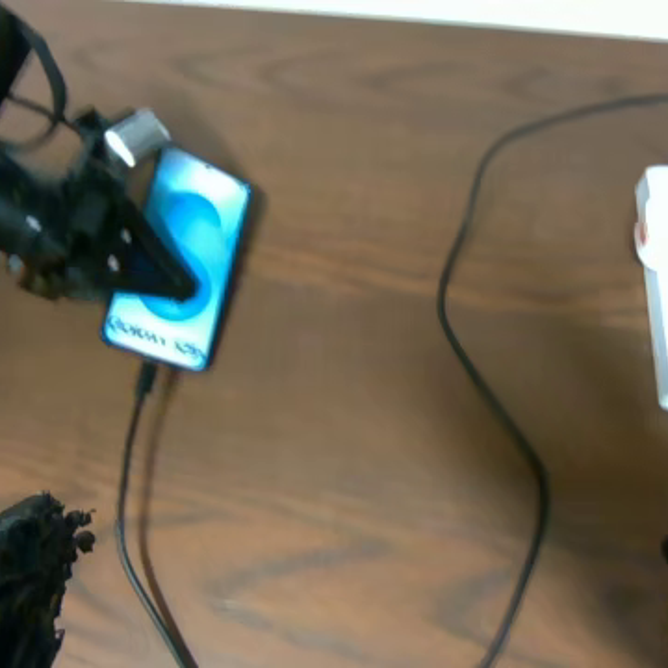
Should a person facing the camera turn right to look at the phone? Yes.
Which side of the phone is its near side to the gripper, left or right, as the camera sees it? Right.
